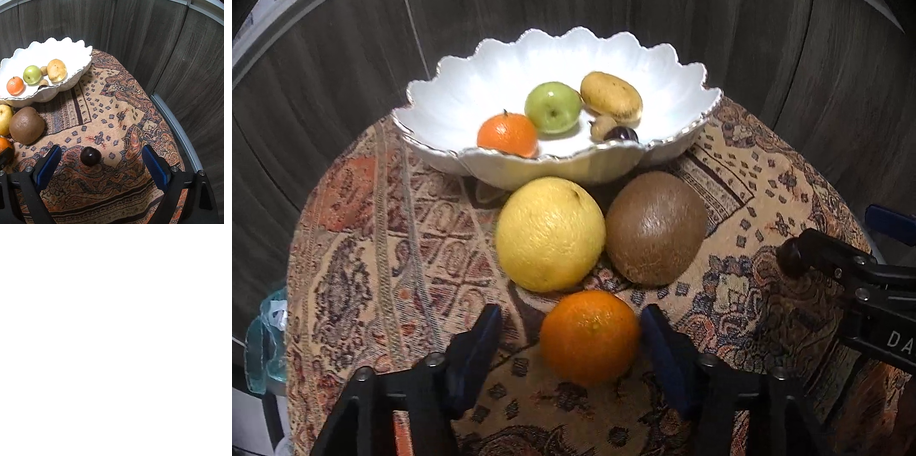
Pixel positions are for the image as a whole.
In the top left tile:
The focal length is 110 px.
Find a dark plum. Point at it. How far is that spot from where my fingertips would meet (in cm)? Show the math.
Where the fingertips would meet: at (102, 145), depth ≈ 12.9 cm
Dark plum: at (90, 156), depth ≈ 14.1 cm
Ahead = object depth − fingertip depth = 14.1 − 12.9 = 1.2 cm
Right of the fingertips ≈ -1.6 cm
Down from the fingertips ≈ 2.0 cm
Total distance = √(ahead² + right² + down²) = √(1.2² + (-1.6)² + 2.0²) = 2.8 cm
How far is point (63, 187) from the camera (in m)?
0.126
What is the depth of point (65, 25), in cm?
35.7
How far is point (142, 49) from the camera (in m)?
0.312
